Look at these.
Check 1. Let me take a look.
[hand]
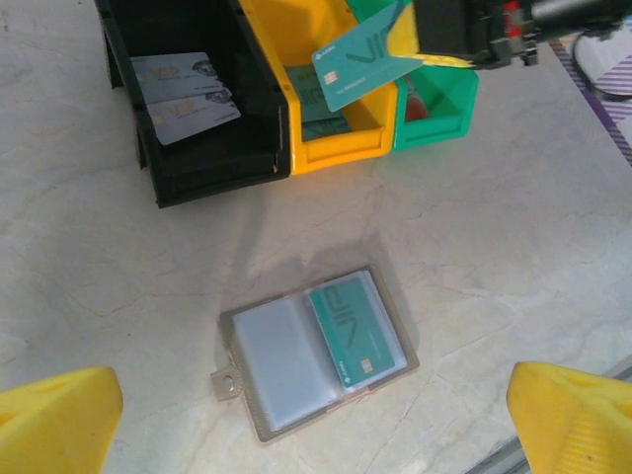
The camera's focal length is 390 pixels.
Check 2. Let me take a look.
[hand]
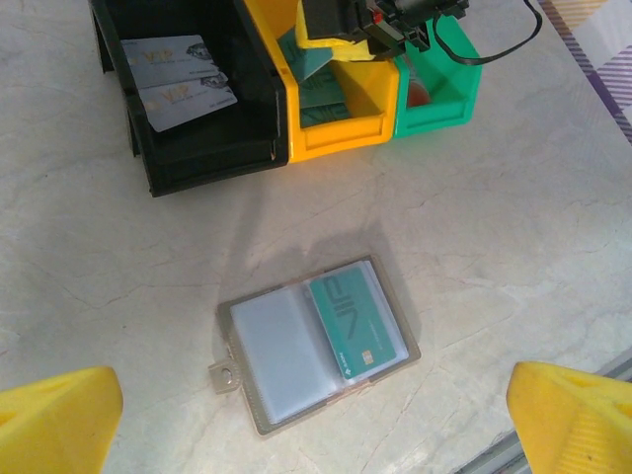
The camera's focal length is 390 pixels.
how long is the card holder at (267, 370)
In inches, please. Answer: 6.7 inches
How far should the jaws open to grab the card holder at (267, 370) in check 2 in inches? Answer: 4.1 inches
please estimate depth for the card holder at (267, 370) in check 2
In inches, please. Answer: 12.0 inches
